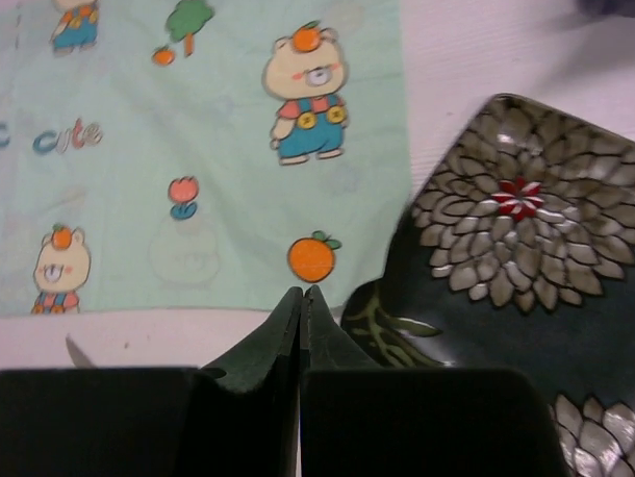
the spot at (377, 295) camera distance = 27.0 cm.
the spot at (487, 221) observed depth = 26.1 cm.
the spot at (111, 67) distance from viewpoint = 41.3 cm.
straight-line distance the spot at (355, 84) to the spot at (377, 295) = 16.5 cm.
depth reading for the spot at (471, 308) = 25.7 cm.
the spot at (196, 357) observed depth = 33.2 cm.
the spot at (355, 84) camera range = 32.0 cm.
